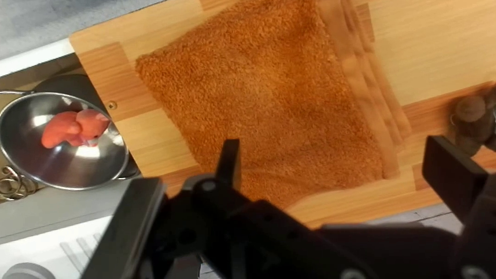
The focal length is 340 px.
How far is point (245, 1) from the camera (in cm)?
24.0
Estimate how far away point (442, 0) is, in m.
0.247
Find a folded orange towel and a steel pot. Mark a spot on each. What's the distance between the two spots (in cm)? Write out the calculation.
Folded orange towel: pixel (268, 80), depth ≈ 25.5 cm
Steel pot: pixel (25, 158), depth ≈ 34.9 cm
Offset across the image ≈ 26.3 cm
Depth offset = 34.9 − 25.5 = 9.4 cm
Straight-line distance = √(offset across the image² + depth offset²) = √(26.3² + 9.4²) = 27.9 cm
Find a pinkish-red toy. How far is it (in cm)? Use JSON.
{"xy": [75, 127], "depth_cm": 34.9}
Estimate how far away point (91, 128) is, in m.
0.354
